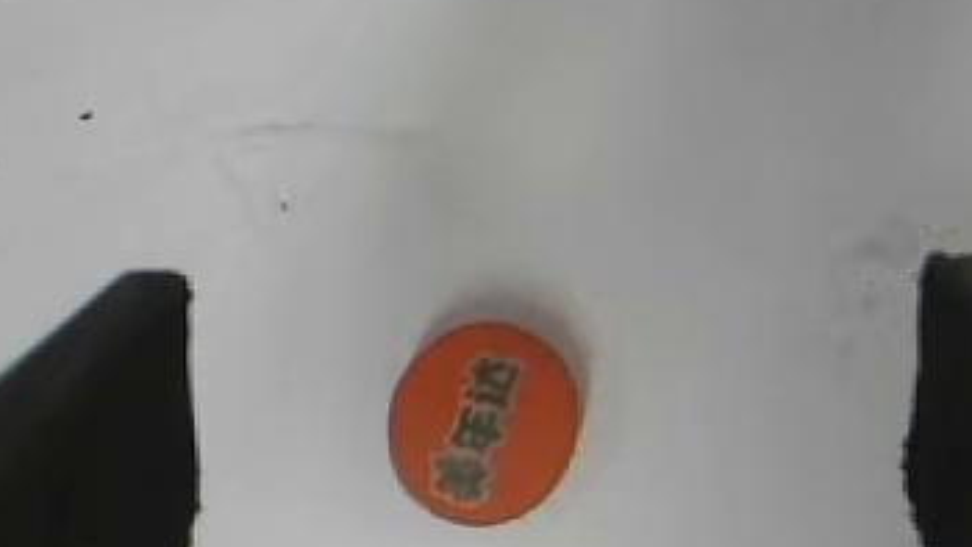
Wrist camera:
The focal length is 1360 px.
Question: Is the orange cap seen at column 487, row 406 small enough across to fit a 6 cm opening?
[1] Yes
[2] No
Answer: 1

